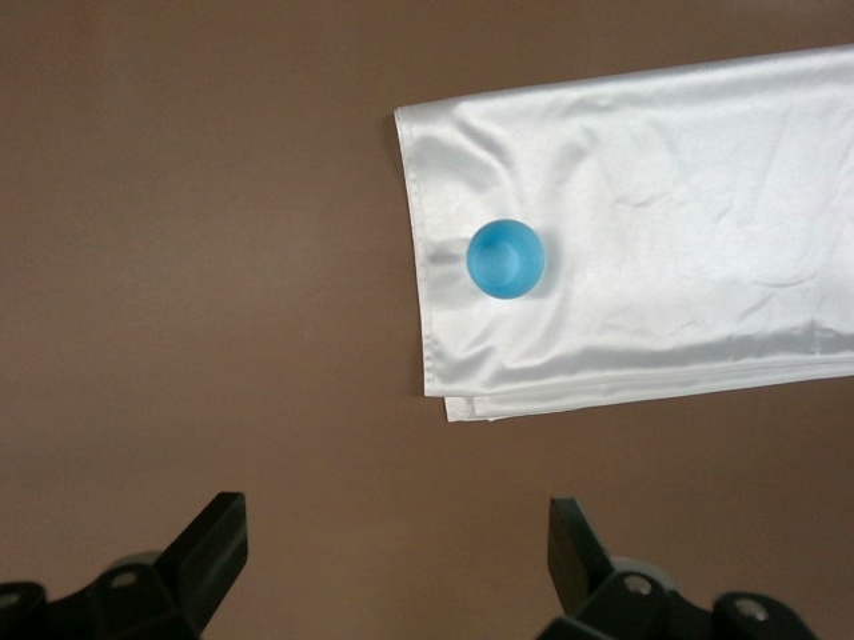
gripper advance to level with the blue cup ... 32.5 centimetres
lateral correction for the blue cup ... right
